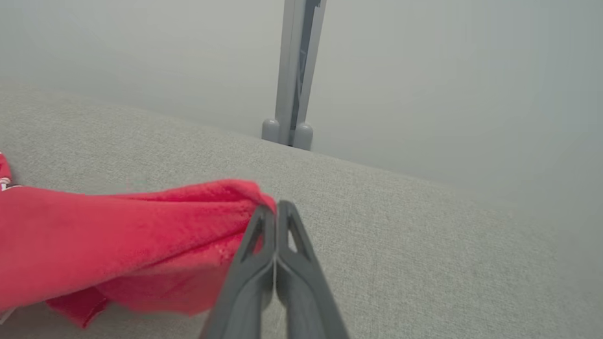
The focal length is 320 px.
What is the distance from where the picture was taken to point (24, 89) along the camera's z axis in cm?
45.2

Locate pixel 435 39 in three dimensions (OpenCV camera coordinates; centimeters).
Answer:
(21.6, -21.1, 55.1)

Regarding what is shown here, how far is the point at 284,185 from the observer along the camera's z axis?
343 millimetres

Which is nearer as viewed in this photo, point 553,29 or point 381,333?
point 381,333

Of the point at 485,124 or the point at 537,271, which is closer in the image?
the point at 537,271

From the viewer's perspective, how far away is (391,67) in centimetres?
59.4

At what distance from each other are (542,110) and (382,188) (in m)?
0.391

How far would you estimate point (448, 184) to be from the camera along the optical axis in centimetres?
70.1

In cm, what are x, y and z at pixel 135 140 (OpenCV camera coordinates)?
(-19.7, -3.5, 36.6)

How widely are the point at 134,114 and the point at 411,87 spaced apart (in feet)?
1.537

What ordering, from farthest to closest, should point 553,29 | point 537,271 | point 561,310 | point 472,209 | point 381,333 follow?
point 553,29 → point 472,209 → point 537,271 → point 561,310 → point 381,333

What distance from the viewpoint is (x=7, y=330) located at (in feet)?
0.592

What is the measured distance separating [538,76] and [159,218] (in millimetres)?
627

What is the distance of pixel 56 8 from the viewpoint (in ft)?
2.147

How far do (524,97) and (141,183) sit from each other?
23.88 inches

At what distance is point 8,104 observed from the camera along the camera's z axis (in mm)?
398

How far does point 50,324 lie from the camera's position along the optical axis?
18.8 centimetres

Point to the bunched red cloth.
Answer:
(115, 243)
